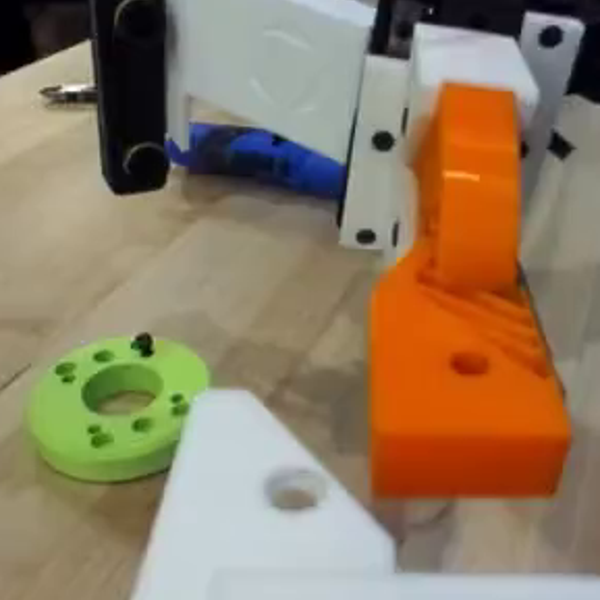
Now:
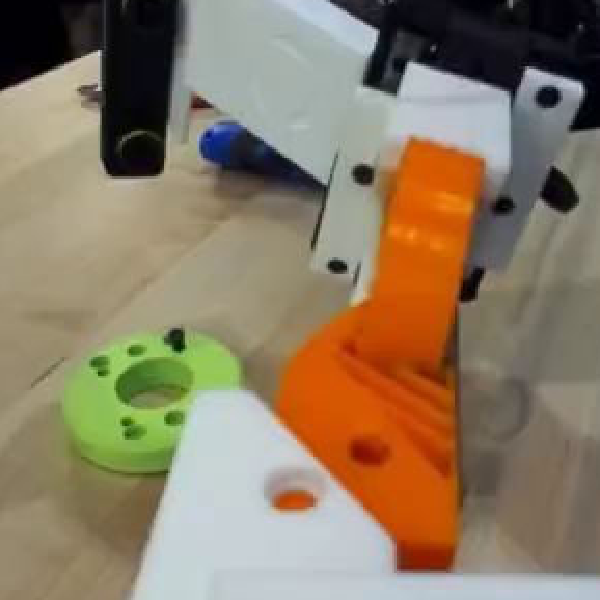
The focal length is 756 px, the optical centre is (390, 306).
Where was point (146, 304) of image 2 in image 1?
[113, 308]
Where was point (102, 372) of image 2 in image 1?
[68, 379]
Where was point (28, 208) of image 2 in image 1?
out of view
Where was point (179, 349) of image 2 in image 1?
[147, 355]
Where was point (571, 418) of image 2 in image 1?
hidden
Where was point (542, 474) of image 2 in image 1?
hidden
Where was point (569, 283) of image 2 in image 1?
[540, 281]
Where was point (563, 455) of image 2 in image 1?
hidden
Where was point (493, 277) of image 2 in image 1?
hidden
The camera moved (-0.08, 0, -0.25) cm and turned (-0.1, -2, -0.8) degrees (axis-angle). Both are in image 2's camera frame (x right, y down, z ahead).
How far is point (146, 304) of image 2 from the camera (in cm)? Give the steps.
Same point in image 1: (113, 308)
Lens distortion: small
Corrected for the turn = (113, 308) rotated by (0.1, 2, 0.8) degrees = (143, 303)
Parallax in x = 143 - 146 = -3 px, too small to triangulate
Estimated depth ≈ 46.8 cm
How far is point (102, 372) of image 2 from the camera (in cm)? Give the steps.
Same point in image 1: (68, 379)
Lens distortion: small
Corrected for the turn = (68, 379) rotated by (0.1, 2, 0.8) degrees = (98, 372)
Parallax in x = 98 - 102 = -4 px, too small to triangulate
Estimated depth ≈ 39.1 cm
